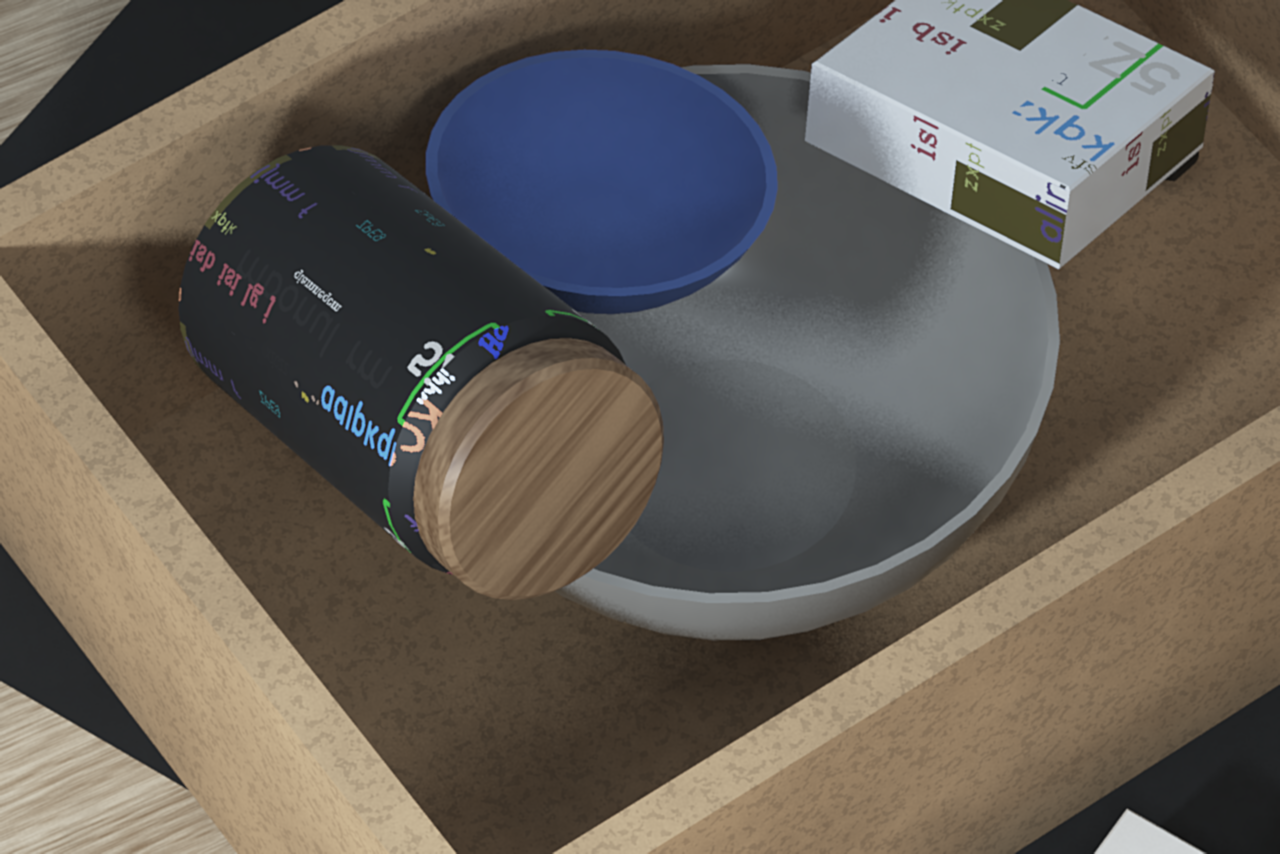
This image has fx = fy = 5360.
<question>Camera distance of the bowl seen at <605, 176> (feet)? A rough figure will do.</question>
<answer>approximately 5 feet</answer>
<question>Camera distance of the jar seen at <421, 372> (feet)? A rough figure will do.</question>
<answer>approximately 4 feet</answer>
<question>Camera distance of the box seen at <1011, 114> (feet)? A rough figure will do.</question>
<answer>approximately 5 feet</answer>
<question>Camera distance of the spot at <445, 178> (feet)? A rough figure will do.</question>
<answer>approximately 5 feet</answer>
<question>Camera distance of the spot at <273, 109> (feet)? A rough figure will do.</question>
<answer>approximately 5 feet</answer>
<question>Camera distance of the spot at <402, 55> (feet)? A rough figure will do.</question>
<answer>approximately 5 feet</answer>
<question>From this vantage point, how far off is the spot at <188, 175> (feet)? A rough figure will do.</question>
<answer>approximately 5 feet</answer>
